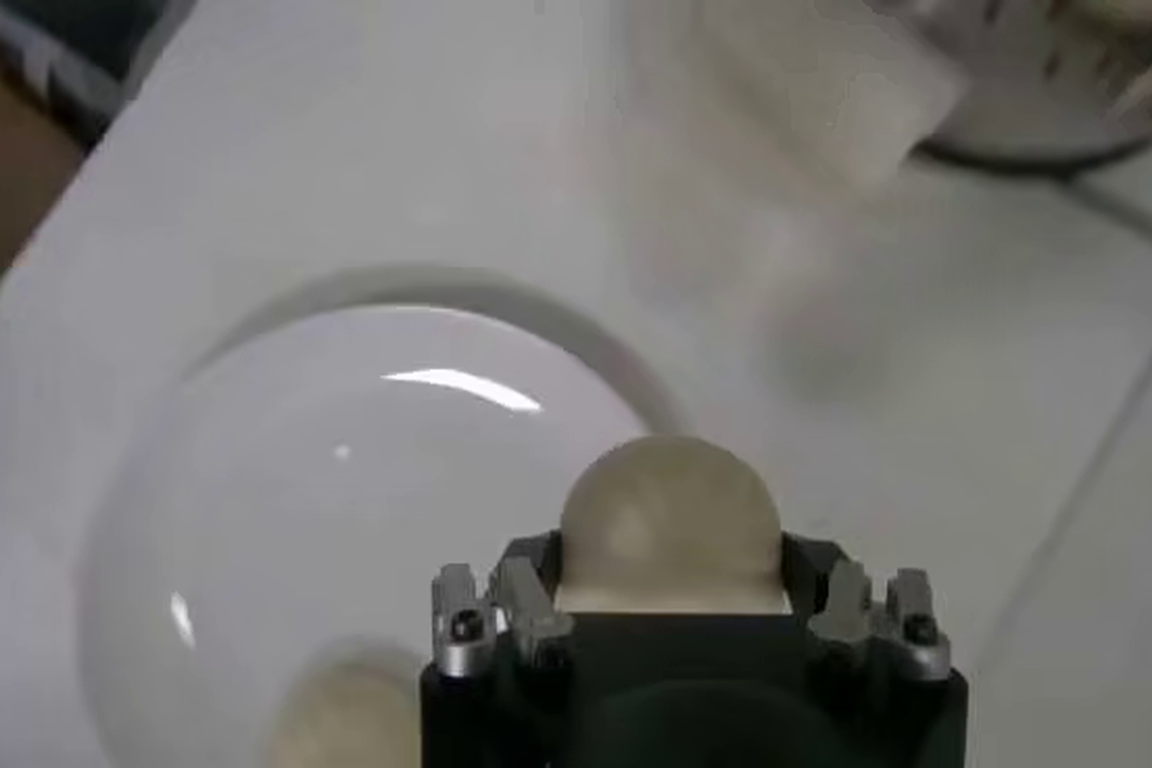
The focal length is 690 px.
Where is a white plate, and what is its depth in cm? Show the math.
Location: (382, 441)
Edges: (98, 728), (502, 323)
Span in the image = √((502 − 98)² + (728 − 323)²) = 572 px
Physical span ≈ 29.6 cm
Depth = focal length × physical span ÷ span in the image = 690 × 29.6 ÷ 572 = 35.7 cm
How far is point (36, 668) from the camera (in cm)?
35.8
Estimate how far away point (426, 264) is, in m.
0.383
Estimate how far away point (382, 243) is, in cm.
37.8
